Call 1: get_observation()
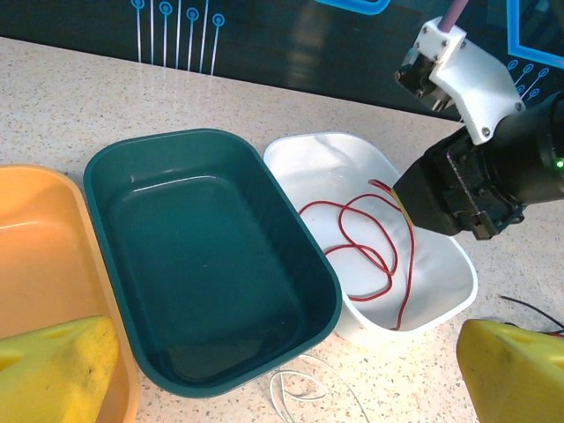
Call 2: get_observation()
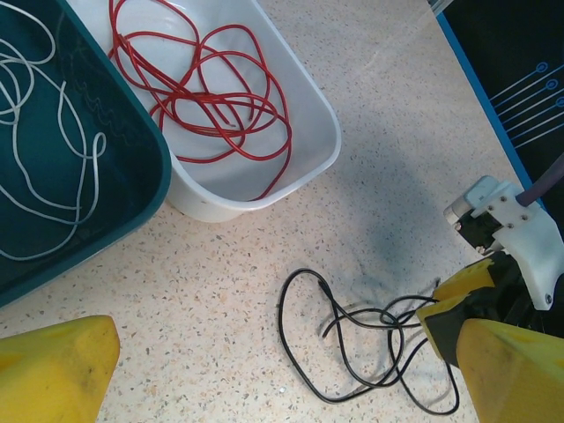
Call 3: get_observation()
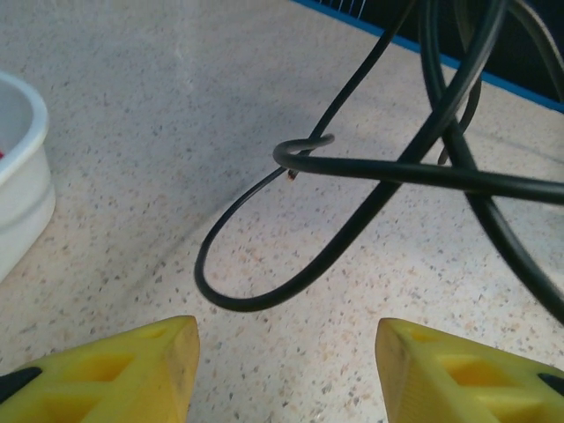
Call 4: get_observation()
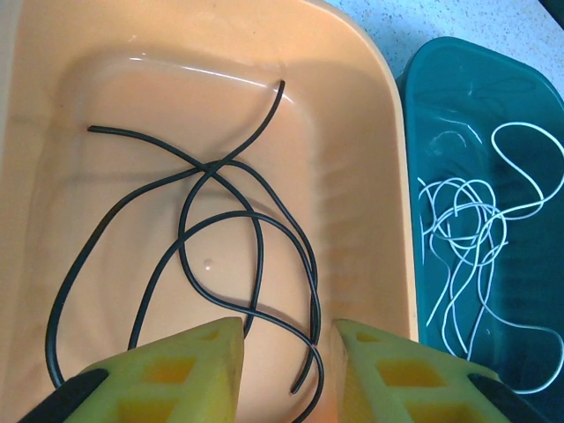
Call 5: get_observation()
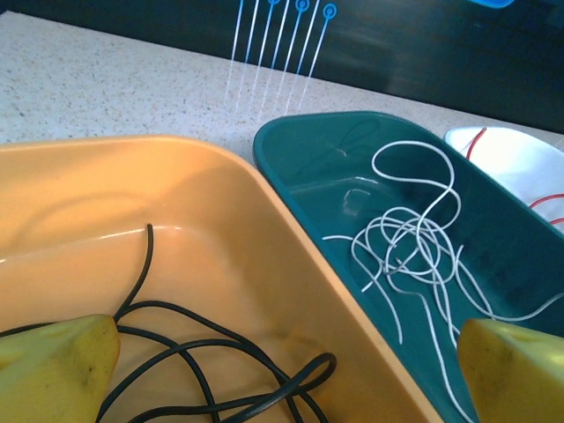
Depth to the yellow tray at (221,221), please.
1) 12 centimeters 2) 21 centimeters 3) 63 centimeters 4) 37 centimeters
2) 21 centimeters
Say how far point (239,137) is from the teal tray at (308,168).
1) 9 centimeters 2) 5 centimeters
1) 9 centimeters
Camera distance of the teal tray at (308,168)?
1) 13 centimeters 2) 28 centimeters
2) 28 centimeters
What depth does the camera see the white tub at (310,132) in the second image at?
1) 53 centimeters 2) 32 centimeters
2) 32 centimeters
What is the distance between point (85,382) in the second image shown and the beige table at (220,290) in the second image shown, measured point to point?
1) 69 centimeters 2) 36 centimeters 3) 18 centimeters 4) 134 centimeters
3) 18 centimeters
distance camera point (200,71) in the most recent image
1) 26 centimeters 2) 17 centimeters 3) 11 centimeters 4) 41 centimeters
4) 41 centimeters
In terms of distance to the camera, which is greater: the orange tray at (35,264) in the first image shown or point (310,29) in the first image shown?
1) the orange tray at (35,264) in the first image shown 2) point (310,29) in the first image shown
2) point (310,29) in the first image shown
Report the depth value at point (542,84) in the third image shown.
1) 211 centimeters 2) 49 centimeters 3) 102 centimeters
2) 49 centimeters
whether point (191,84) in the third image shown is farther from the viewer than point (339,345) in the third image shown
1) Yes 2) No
1) Yes
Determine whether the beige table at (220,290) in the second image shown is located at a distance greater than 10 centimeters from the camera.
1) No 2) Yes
2) Yes
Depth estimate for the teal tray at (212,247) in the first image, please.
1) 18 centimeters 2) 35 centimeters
2) 35 centimeters
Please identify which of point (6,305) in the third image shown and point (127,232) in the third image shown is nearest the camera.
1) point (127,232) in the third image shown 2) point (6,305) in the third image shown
2) point (6,305) in the third image shown
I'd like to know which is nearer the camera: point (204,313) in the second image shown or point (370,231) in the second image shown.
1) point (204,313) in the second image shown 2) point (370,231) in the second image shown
1) point (204,313) in the second image shown
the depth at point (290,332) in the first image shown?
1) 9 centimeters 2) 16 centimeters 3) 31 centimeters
3) 31 centimeters
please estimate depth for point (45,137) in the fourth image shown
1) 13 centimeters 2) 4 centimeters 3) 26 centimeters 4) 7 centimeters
1) 13 centimeters
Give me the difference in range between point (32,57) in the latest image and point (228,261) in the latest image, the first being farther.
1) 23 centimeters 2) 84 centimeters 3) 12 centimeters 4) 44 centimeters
3) 12 centimeters
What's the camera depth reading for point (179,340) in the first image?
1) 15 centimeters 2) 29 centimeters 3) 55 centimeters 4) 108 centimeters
2) 29 centimeters
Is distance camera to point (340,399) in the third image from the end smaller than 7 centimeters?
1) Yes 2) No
2) No
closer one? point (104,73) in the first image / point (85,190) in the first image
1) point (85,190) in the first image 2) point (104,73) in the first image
1) point (85,190) in the first image
